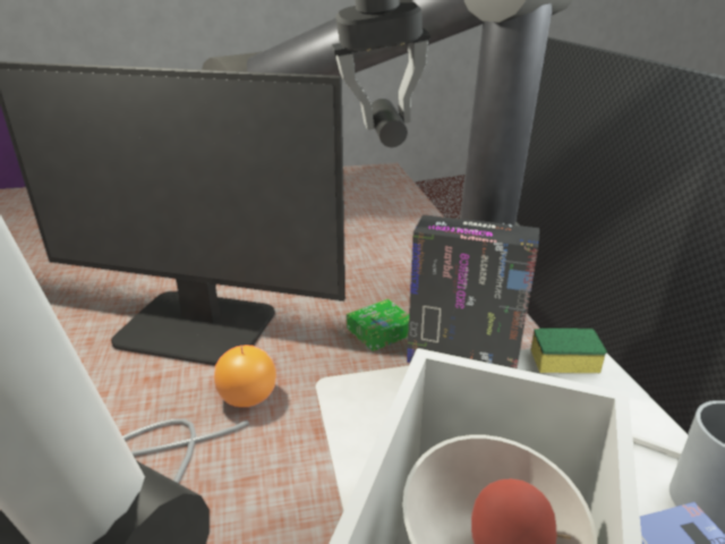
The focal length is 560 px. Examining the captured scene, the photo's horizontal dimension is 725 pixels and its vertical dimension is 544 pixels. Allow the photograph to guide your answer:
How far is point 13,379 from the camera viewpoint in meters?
0.27

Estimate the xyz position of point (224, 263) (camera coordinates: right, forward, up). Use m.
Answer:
(-0.203, 0.822, 0.013)

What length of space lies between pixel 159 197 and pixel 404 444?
0.51 metres

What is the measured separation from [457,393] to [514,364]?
0.761ft

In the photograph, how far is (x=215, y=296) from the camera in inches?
35.21

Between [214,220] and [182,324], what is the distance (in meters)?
0.20

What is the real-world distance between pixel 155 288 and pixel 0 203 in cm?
66.4

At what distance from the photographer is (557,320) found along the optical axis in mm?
1477

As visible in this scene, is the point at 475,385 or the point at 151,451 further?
the point at 151,451

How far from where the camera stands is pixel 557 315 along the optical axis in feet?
4.84

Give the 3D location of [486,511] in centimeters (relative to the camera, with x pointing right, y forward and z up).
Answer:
(9.4, 42.4, -18.3)

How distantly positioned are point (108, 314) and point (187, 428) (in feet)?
1.10

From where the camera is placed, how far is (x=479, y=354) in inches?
30.57

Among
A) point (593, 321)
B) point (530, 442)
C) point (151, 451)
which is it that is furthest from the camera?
point (593, 321)

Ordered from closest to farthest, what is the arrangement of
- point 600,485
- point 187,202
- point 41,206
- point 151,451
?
point 600,485
point 151,451
point 187,202
point 41,206

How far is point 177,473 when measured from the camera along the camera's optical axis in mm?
637

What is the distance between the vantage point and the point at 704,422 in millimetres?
600

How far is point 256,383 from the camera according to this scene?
0.70m

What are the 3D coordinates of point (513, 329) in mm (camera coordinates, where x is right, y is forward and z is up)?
(202, 742, -76)

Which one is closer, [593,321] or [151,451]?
[151,451]

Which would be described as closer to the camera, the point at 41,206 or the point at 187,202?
the point at 187,202

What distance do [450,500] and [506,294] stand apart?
12.18 inches

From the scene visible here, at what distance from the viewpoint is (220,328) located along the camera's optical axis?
0.89m
